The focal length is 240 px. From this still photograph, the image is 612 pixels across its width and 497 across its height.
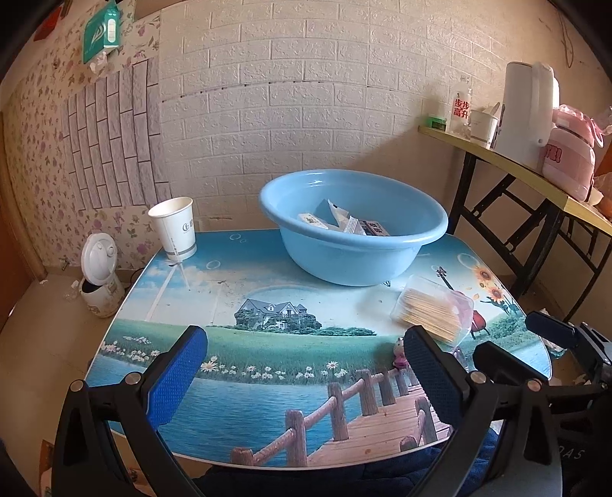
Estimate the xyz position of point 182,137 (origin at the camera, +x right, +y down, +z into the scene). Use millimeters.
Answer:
(-419, -418, 647)

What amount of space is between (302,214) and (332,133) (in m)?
0.50

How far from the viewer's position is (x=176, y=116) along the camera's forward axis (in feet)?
1.96

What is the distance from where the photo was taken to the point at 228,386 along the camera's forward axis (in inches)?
7.12

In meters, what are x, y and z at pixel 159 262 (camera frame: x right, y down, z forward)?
(-0.237, 0.005, 0.329)

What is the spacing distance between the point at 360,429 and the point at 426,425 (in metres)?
0.06

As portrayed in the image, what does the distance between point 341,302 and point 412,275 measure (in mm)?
123

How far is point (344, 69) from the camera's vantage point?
534mm

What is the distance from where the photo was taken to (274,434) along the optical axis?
0.483 ft

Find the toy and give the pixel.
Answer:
[399, 353]

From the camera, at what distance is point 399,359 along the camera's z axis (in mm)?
193

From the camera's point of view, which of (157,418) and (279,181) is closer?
(157,418)

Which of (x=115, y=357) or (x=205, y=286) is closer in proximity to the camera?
(x=115, y=357)

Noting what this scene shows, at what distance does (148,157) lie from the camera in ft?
2.22

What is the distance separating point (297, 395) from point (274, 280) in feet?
0.51

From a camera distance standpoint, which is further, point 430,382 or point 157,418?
point 430,382

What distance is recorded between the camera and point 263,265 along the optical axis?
329mm

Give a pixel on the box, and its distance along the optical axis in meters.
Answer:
(432, 309), 0.246 meters

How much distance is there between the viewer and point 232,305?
0.863ft
